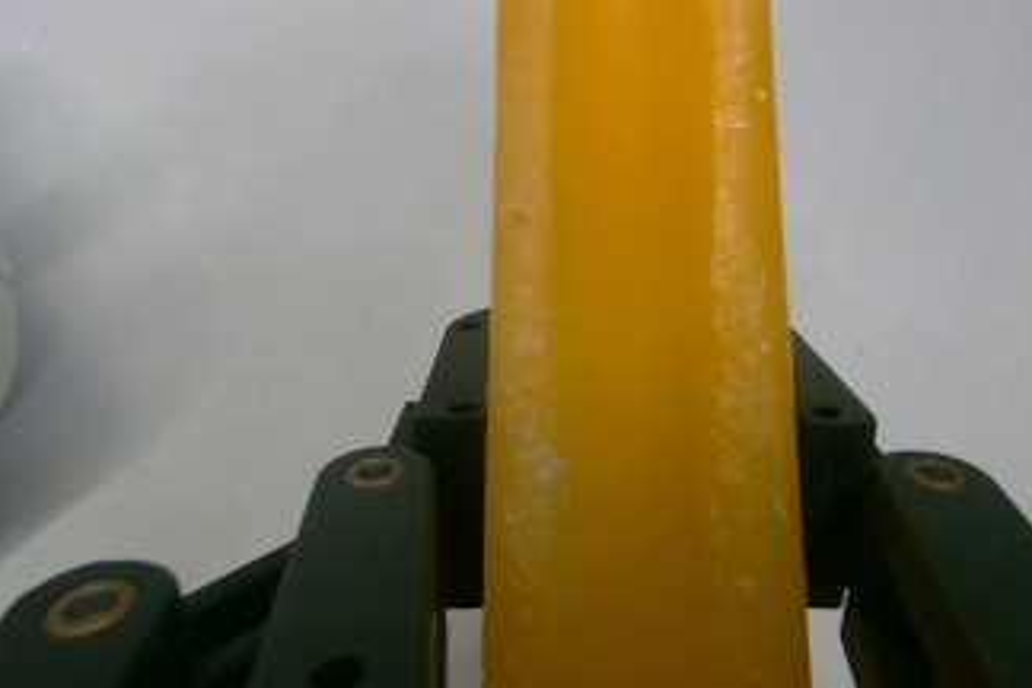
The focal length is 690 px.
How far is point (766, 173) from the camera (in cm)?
7.9
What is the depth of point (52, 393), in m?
0.166
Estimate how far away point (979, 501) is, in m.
0.071
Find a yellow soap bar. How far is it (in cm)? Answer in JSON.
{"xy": [648, 645], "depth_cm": 6.9}
